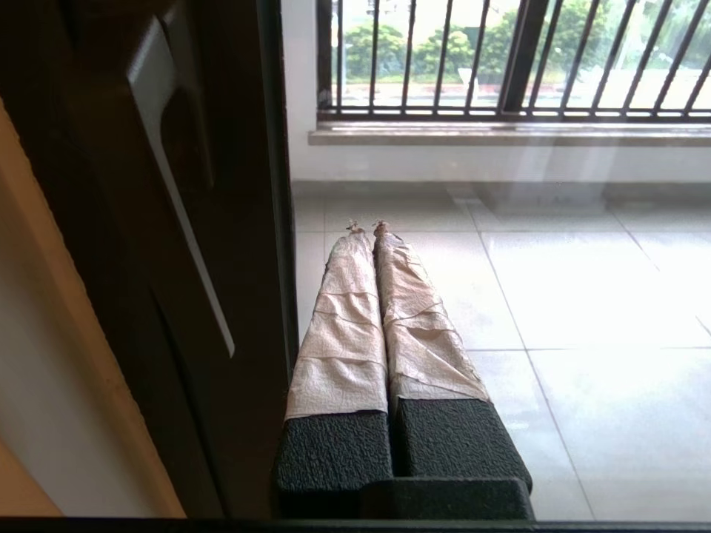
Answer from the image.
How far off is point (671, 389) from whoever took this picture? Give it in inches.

55

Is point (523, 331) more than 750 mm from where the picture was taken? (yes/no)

Yes.

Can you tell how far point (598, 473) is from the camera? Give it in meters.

1.21

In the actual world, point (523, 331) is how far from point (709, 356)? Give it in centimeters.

55

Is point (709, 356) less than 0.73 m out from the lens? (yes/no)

No.

